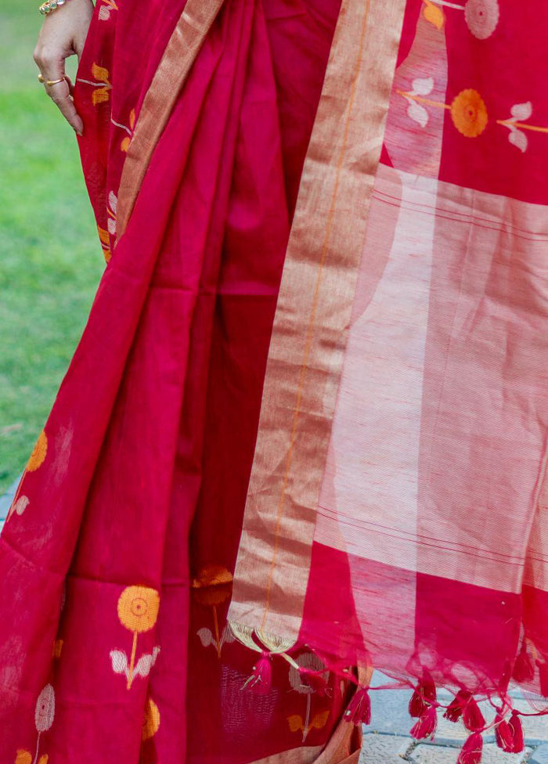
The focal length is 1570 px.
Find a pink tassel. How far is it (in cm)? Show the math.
Location: (423, 695)
Edge pixels: (415, 718), (430, 673)
Apparent size = sqrt((430 - 415)**2 + (718 - 673)**2) = 47 px
Real size ~ 4.8 cm
Depth = focal length * real size / apparent size = 1570 * 4.8 / 47 = 160.3 cm
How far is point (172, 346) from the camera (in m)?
1.63
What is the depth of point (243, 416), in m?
1.67
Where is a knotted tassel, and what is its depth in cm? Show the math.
Location: (261, 675)
Edge pixels: (257, 694), (267, 650)
Apparent size = sqrt((267 - 257)**2 + (694 - 650)**2) = 45 px
Real size ~ 4.6 cm
Depth = focal length * real size / apparent size = 1570 * 4.6 / 45 = 160.5 cm
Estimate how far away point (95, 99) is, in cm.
179.5
